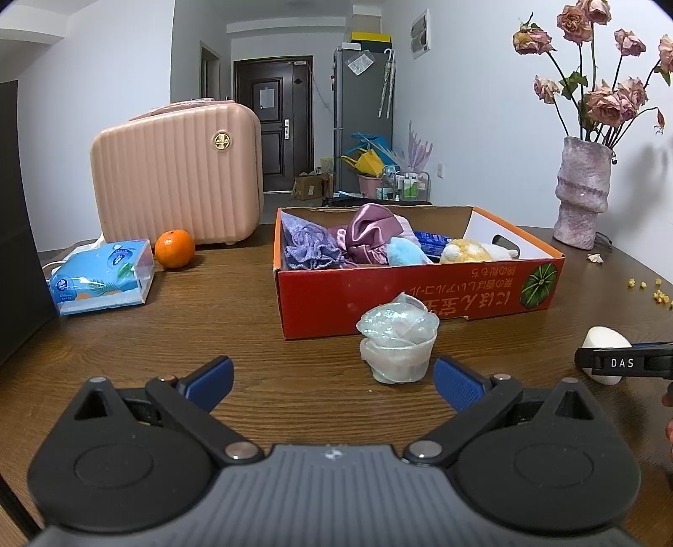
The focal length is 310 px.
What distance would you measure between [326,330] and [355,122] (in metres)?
2.887

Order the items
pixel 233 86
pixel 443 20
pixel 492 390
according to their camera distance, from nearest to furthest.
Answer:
pixel 492 390 < pixel 443 20 < pixel 233 86

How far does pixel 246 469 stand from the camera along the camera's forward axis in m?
0.052

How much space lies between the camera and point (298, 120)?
4194mm

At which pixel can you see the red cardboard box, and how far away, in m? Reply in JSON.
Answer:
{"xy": [336, 298], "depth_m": 0.271}

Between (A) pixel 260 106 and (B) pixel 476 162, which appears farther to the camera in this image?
(A) pixel 260 106

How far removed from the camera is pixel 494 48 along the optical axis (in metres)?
0.976

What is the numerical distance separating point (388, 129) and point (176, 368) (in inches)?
119.14

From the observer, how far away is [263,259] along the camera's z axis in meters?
0.463

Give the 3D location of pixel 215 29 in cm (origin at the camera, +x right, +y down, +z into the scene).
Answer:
(-147.8, -312.5, 274.3)

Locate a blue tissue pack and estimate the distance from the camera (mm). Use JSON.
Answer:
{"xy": [100, 278], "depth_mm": 302}

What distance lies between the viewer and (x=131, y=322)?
30.3 cm

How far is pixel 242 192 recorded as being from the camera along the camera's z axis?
46.2 cm

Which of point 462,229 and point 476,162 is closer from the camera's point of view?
point 462,229

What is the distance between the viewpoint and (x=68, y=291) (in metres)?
0.284

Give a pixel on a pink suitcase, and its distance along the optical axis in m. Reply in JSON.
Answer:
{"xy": [176, 176], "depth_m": 0.430}

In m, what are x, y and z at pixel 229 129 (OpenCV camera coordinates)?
(-0.157, -0.227, 0.412)

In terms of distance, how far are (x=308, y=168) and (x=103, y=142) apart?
4.423m

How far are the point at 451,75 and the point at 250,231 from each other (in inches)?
65.41

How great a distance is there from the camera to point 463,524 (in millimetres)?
37
